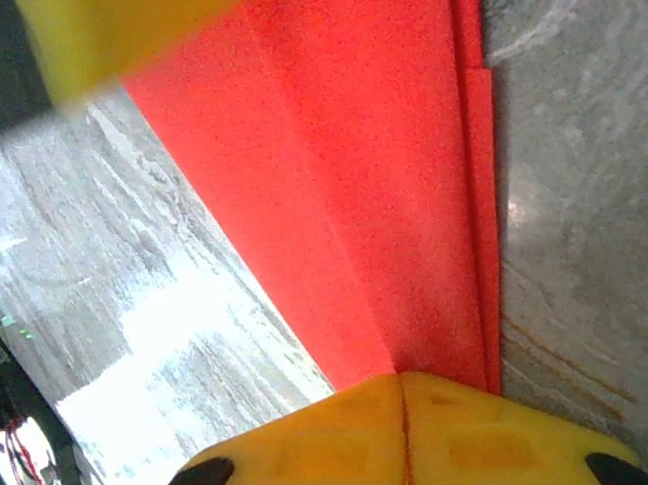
Would you say the red paper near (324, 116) is less than 8.4 cm from the gripper's fingertips?
Answer: Yes.
